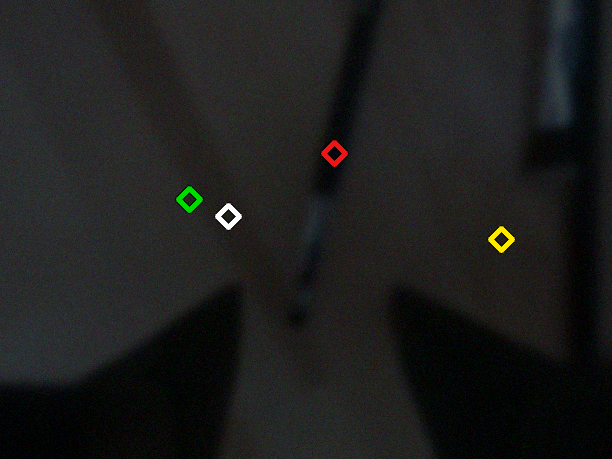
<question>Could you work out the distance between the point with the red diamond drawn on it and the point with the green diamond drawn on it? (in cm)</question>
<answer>4.2</answer>
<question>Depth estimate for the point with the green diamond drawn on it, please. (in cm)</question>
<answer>11.3</answer>
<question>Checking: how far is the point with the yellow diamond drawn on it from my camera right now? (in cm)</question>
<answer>10.8</answer>
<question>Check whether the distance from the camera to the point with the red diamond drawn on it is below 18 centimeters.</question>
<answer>yes</answer>
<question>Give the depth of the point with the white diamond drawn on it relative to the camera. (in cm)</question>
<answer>11.3</answer>
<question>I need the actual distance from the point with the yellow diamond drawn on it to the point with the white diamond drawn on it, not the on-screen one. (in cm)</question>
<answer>7.1</answer>
